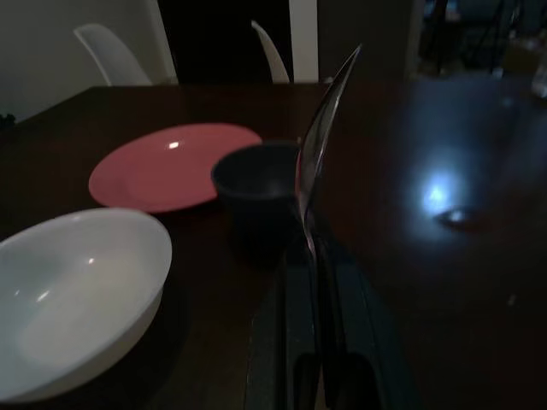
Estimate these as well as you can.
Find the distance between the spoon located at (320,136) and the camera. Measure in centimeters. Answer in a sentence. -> In this image, the depth of the spoon located at (320,136) is roughly 9.5 centimeters.
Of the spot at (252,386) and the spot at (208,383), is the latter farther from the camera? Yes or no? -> Yes.
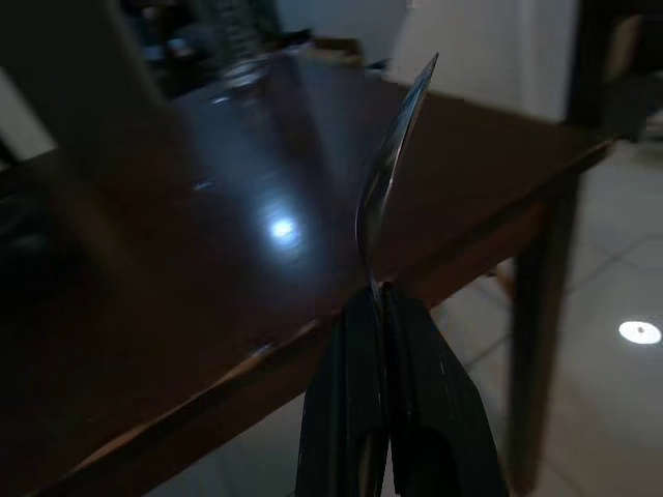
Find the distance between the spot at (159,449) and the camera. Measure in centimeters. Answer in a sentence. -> In this image, the depth of the spot at (159,449) is roughly 25.2 centimeters.
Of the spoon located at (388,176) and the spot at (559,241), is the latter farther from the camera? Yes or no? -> Yes.
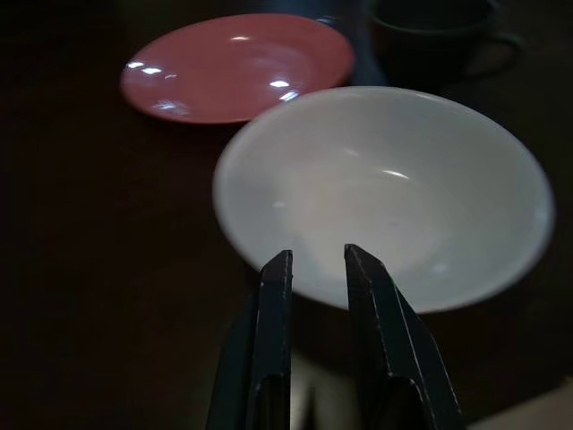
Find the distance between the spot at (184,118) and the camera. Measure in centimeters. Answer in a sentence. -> In this image, the depth of the spot at (184,118) is roughly 29.2 centimeters.
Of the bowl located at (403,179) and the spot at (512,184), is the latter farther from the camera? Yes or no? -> No.
